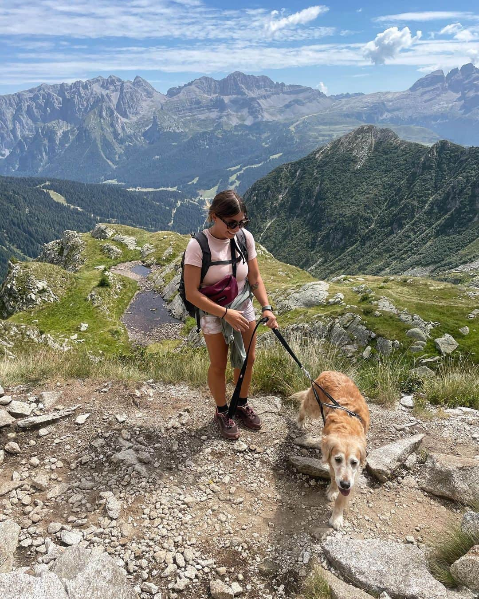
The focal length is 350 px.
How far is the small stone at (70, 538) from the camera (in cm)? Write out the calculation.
Edge pixels: (60, 538), (83, 538)
Real span ≈ 24.3 cm
Apparent span = 83 − 60 = 23 px
Depth = focal length × real span ÷ apparent span = 350 × 24.3 ÷ 23 = 369.8 cm
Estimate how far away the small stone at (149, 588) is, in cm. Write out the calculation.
Edge pixels: (140, 584), (158, 591)
Real span ≈ 18.0 cm
Apparent span = √((158 − 140)² + (591 − 584)²) = 19 px
Depth = focal length × real span ÷ apparent span = 350 × 18.0 ÷ 19 = 331.6 cm
